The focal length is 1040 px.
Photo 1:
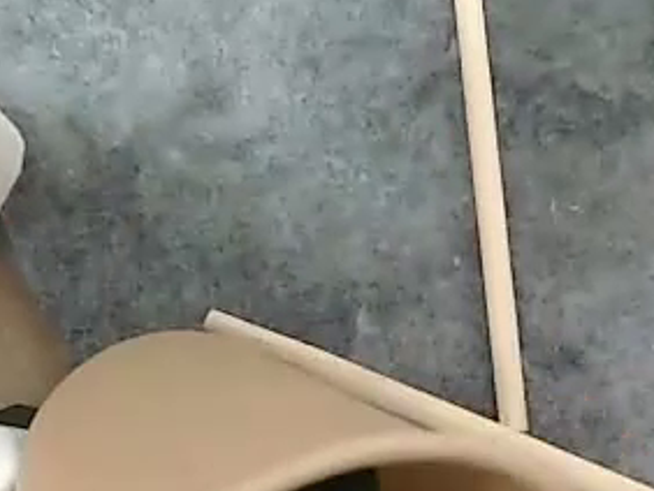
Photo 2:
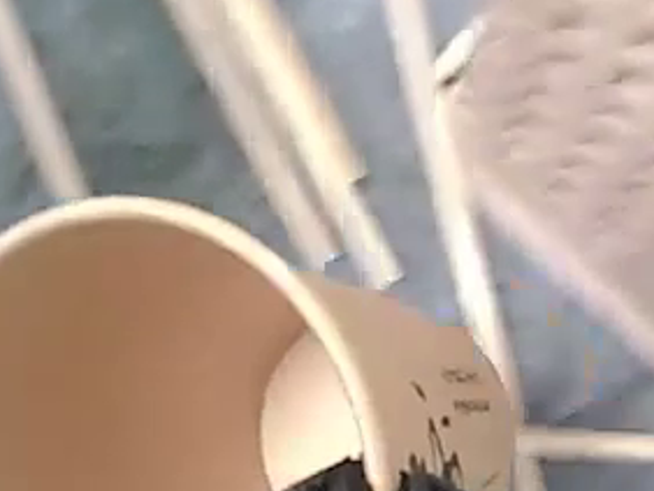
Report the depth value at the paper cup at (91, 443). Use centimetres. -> 19.0
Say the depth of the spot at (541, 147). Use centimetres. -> 24.0
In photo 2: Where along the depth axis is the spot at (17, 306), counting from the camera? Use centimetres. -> 16.7
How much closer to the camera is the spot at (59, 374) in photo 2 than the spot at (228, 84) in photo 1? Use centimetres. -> 3.6
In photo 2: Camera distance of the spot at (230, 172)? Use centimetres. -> 29.4
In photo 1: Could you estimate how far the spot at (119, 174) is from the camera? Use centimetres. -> 21.3
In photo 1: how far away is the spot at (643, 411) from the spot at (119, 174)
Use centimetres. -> 11.3
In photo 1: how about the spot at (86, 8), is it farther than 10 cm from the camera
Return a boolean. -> true
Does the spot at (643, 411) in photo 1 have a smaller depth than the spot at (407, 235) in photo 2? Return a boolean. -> true
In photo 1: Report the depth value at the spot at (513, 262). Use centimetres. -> 20.7
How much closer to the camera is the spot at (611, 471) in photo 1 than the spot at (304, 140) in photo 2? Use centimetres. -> 9.8
